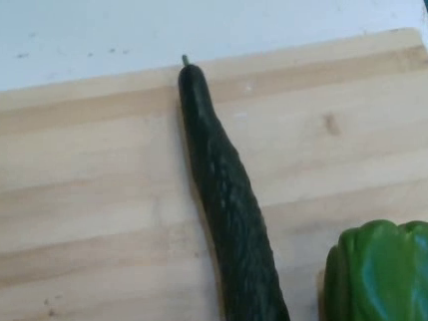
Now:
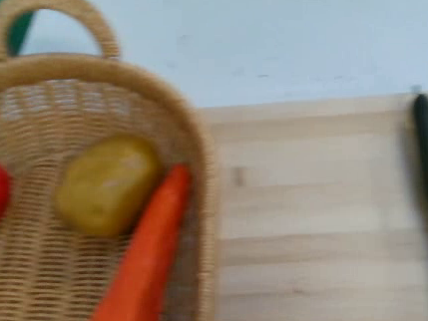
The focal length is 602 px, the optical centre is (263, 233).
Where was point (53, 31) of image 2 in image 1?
out of view
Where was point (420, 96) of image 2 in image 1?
[188, 67]
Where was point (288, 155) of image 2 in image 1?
[43, 149]
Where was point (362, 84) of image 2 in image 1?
[136, 59]
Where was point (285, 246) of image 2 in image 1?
[38, 260]
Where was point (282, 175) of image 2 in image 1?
[36, 175]
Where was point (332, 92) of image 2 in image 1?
[102, 70]
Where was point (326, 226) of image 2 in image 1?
[88, 230]
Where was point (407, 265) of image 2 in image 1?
[181, 265]
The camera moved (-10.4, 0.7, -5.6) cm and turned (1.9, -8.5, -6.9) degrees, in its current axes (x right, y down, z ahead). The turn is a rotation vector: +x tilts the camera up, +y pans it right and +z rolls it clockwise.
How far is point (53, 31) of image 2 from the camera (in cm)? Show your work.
Same point in image 1: out of view, so can't triangulate
Depth by eye ≈ 63.2 cm
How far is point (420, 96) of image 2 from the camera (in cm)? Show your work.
Same point in image 1: (188, 67)
Lens distortion: small
With the camera's turn undone = (188, 67) rotated by (-1.9, 8.5, 6.9) degrees = (297, 87)
Shift in x = 297 - 420 = -123 px
Pixels from centre = 297 - 263 = 34 px
Depth = (focal length × move right - pixels from centre × move ahead) / shift = (602 × (-10.4) - 34 × (-5.6)) / (-123) = (-6260.8 - (-190.4)) / (-123) = -6070.4 / (-123) = 49.4 cm
